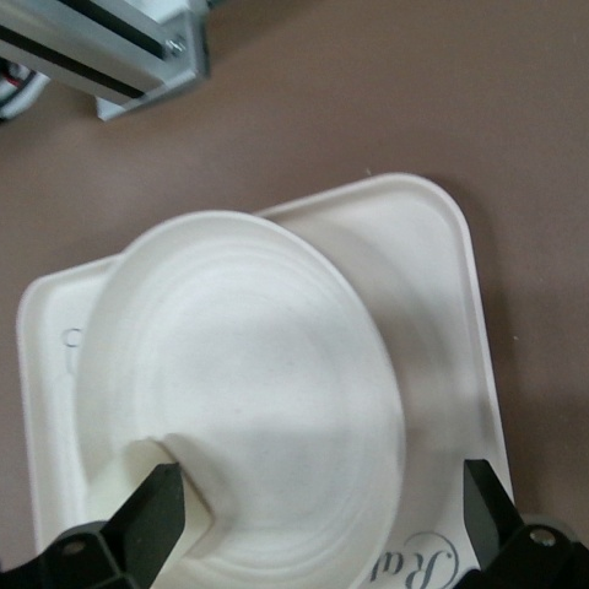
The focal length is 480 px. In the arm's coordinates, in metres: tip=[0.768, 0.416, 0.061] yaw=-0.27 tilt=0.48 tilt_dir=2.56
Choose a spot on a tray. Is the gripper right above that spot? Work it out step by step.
Tray: pixel (450, 282)
Where the gripper would land: (379, 435)
Error right in the picture ≈ 0.032 m
Error up in the picture ≈ 0.065 m
Picture right, in the arm's axes = (cos(yaw), sin(yaw)) = (cos(-0.27), sin(-0.27)) = (0.964, -0.267)
Picture up, in the arm's axes = (-sin(yaw), cos(yaw)) = (0.267, 0.964)
Move = error right × picture right + error up × picture up = 0.032 × (0.964, -0.267) + 0.065 × (0.267, 0.964) = (0.048, 0.054) m
Goal = tip + move = (0.768, 0.416) + (0.048, 0.054) = (0.816, 0.470) m
Distance to move = √(0.048² + 0.054²) = 0.072 m
Lined up (within 0.02 m)? 0.072 ≥ 0.02, so no
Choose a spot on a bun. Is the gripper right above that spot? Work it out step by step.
Bun: pixel (131, 473)
Where the gripper would land: (379, 435)
Error right in the picture ≈ -0.116 m
Error up in the picture ≈ -0.024 m
Picture right, in the arm's axes = (cos(yaw), sin(yaw)) = (cos(-0.27), sin(-0.27)) = (0.964, -0.267)
Picture up, in the arm's axes = (-sin(yaw), cos(yaw)) = (0.267, 0.964)
Move = error right × picture right + error up × picture up = -0.116 × (0.964, -0.267) + (-0.024) × (0.267, 0.964) = (-0.118, 0.008) m
Goal = tip + move = (0.768, 0.416) + (-0.118, 0.008) = (0.650, 0.424) m
Distance to move = √((-0.118)² + 0.008²) = 0.118 m
Lined up (within 0.02 m)? 0.118 ≥ 0.02, so no
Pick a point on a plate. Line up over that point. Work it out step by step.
Plate: pixel (253, 355)
Where the gripper would land: (379, 435)
Error right in the picture ≈ -0.064 m
Error up in the picture ≈ 0.033 m
Picture right, in the arm's axes = (cos(yaw), sin(yaw)) = (cos(-0.27), sin(-0.27)) = (0.964, -0.267)
Picture up, in the arm's axes = (-sin(yaw), cos(yaw)) = (0.267, 0.964)
Move = error right × picture right + error up × picture up = -0.064 × (0.964, -0.267) + 0.033 × (0.267, 0.964) = (-0.053, 0.049) m
Goal = tip + move = (0.768, 0.416) + (-0.053, 0.049) = (0.715, 0.465) m
Distance to move = √((-0.053)² + 0.049²) = 0.072 m
Lined up before the move (within 0.02 m)? 0.072 ≥ 0.02, so no
